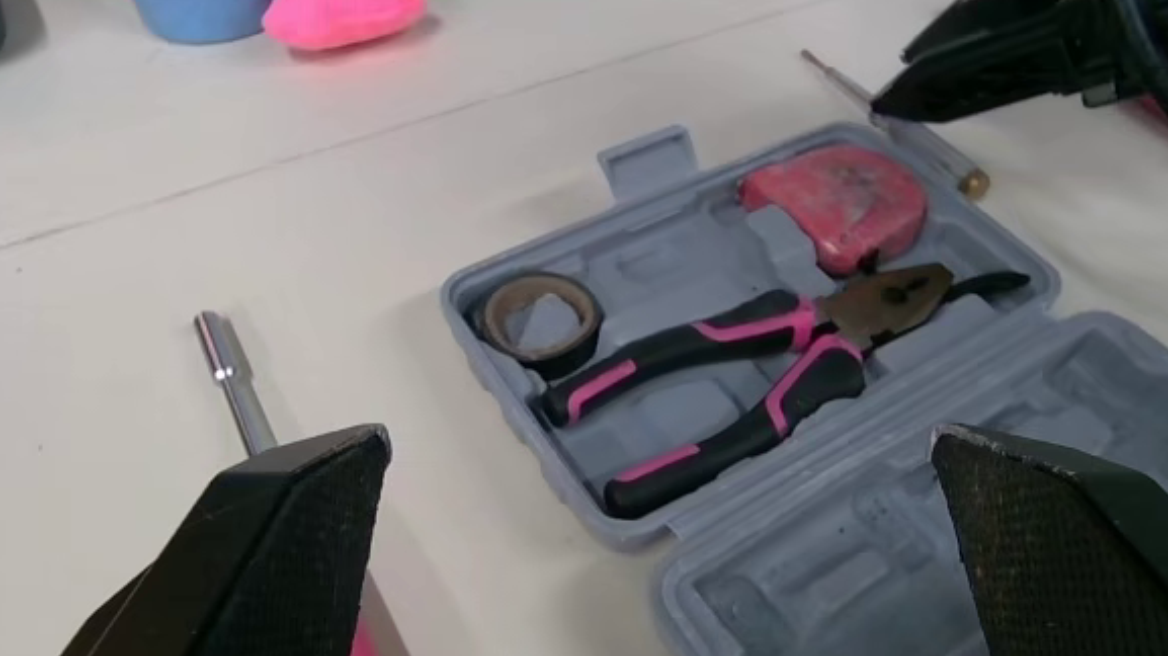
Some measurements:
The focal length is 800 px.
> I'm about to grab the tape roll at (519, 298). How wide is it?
About 1.7 in.
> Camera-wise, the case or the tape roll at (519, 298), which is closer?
The case.
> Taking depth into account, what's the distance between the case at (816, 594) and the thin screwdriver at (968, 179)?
About 8.3 in.
